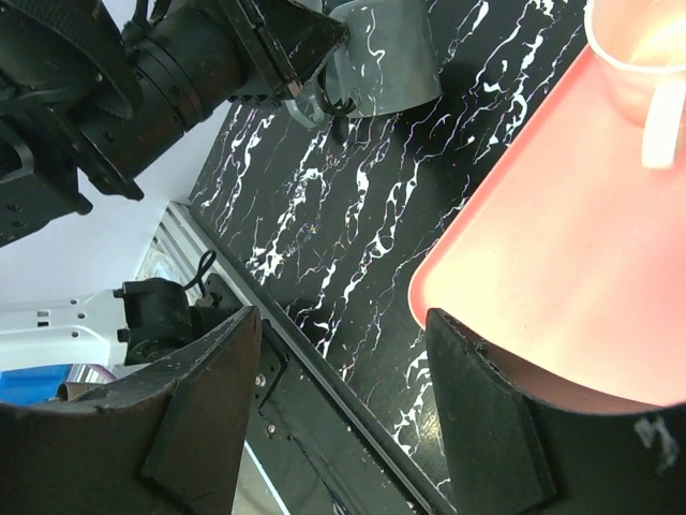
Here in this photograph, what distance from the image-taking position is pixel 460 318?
1.132 ft

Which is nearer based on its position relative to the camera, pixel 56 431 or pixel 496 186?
pixel 56 431

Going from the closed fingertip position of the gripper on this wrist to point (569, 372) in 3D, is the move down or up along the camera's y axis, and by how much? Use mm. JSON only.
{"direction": "down", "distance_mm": 57}

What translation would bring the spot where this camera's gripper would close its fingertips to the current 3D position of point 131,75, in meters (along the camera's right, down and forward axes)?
(-0.106, -0.112, 0.058)

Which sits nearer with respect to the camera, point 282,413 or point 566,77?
point 566,77

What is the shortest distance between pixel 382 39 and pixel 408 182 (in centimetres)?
13.4

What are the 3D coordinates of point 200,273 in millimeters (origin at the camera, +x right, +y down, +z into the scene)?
(-208, 16, 597)

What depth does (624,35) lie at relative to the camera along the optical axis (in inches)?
10.99

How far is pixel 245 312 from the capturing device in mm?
136

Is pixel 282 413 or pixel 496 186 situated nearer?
pixel 496 186

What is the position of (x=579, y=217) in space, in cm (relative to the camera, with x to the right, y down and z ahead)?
(16.7, -3.2, 30.0)

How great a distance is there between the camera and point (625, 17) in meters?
0.262

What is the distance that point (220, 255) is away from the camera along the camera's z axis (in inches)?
23.30

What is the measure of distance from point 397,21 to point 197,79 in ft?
0.504

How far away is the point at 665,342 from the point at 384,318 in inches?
8.44

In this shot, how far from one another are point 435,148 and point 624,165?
0.512 feet

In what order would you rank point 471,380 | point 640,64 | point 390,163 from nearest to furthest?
1. point 471,380
2. point 640,64
3. point 390,163

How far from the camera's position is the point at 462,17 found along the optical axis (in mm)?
396

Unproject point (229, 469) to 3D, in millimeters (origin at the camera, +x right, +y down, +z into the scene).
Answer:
(-31, 54, 109)

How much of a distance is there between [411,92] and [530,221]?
0.136m

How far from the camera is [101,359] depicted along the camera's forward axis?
39.9 cm

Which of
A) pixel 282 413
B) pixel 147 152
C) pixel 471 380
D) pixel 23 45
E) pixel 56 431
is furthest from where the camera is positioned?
pixel 282 413

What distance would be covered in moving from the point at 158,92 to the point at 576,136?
286 mm

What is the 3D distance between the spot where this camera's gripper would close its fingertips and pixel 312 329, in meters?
0.312

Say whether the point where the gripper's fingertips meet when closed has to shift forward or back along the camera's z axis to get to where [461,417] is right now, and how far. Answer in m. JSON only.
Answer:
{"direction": "back", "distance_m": 0.047}

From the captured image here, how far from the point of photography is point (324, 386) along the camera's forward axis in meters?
0.431

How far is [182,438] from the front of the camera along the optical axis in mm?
79
